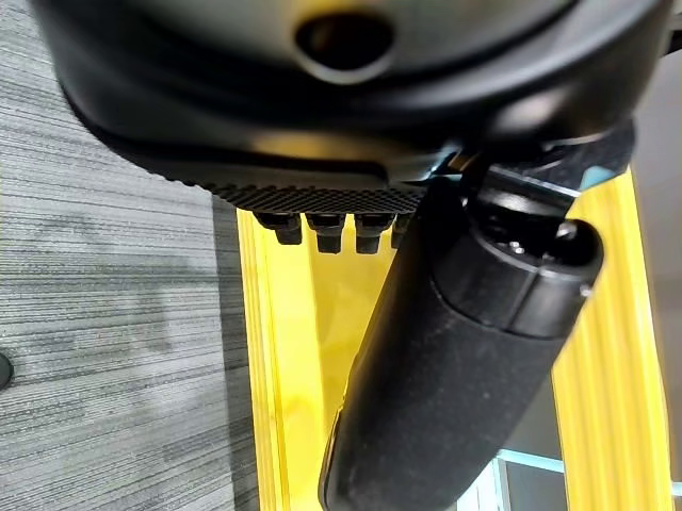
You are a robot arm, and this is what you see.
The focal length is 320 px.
When point (370,389) and point (87,447) are compared by camera distance, the farther is point (87,447).
Looking at point (359,388) and point (17,334), the one further back is point (17,334).
The distance between the camera and point (15,466) comes out to 40.1 centimetres.
Of point (2,199) and point (521,213), the one farther from the camera is point (2,199).
The straight-line distance between point (15,466) and point (87,447) is 7.8 centimetres.
